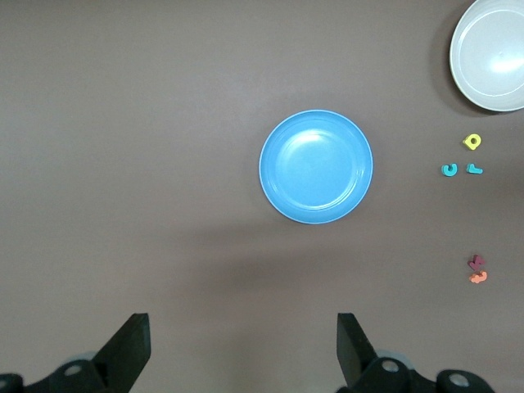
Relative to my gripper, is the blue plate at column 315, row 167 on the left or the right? Right.
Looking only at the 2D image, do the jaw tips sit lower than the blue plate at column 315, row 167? Yes.
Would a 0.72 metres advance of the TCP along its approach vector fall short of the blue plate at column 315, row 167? No.
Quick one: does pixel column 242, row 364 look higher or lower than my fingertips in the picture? Lower.
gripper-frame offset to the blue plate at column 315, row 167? Right by 0.100 metres, up by 0.085 metres, forward by 0.410 metres.
